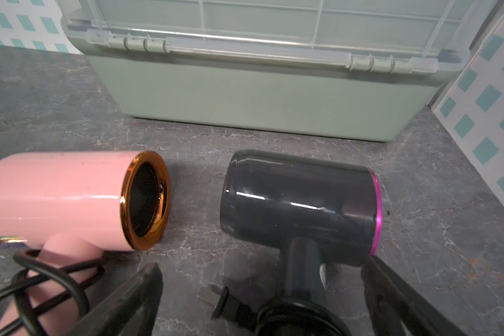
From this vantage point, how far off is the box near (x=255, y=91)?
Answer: 24.2 centimeters.
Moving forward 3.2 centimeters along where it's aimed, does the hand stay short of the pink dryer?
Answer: Yep.
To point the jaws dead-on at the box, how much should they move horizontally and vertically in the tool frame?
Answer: Left by 0.6 centimeters; up by 5.1 centimeters.
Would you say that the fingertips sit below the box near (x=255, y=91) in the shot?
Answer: Yep.
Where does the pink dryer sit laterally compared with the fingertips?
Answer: Left by 14.6 centimeters.
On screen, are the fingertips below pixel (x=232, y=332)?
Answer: Nope.
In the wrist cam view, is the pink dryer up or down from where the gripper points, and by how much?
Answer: Up by 0.4 centimeters.
